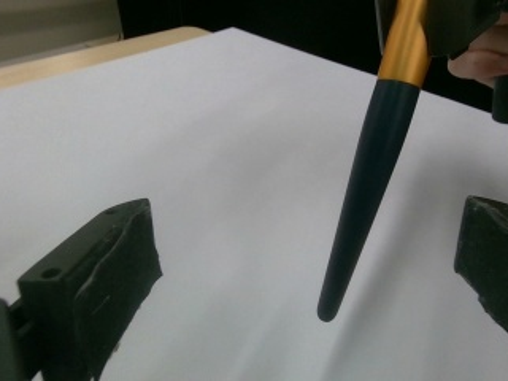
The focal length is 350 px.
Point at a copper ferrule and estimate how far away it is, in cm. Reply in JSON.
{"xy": [405, 61], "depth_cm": 12.3}
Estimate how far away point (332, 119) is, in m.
0.402
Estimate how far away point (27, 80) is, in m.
0.403
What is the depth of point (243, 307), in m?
0.203
